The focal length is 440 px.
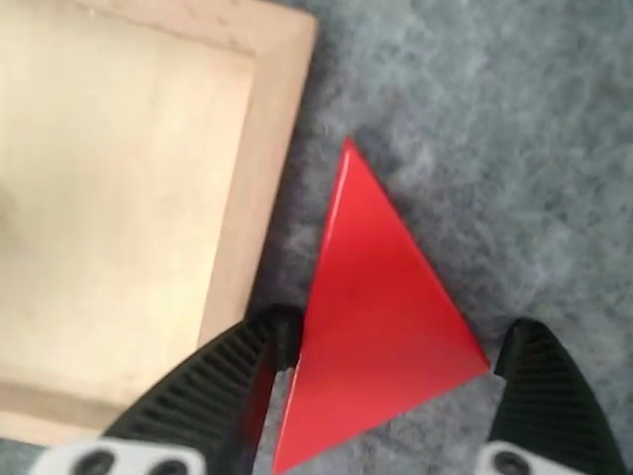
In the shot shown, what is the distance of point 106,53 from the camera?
0.094m

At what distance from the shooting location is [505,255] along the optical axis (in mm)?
109

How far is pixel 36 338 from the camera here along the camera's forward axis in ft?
0.396

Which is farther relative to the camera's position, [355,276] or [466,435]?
[466,435]

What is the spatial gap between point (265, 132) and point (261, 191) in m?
0.013

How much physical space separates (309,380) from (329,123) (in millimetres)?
67

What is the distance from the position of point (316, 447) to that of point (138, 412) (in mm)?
62

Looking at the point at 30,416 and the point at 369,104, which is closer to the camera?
the point at 369,104

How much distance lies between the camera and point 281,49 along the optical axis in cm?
8.2

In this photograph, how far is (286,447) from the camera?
0.128 meters

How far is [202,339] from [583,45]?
110 mm

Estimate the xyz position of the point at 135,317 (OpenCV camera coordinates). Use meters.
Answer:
(-0.050, 0.021, 0.117)

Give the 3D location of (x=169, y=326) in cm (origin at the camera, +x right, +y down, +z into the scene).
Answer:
(-4.2, 2.3, 11.8)

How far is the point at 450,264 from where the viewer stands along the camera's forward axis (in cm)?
11.1

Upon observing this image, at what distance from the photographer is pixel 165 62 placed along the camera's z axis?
94 mm

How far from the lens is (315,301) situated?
0.110 m

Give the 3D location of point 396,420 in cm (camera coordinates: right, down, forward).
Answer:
(2.0, 5.3, 12.9)

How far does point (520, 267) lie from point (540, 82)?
4.3cm

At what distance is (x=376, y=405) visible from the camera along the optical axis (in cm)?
12.1

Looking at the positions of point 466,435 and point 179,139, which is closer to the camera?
point 179,139
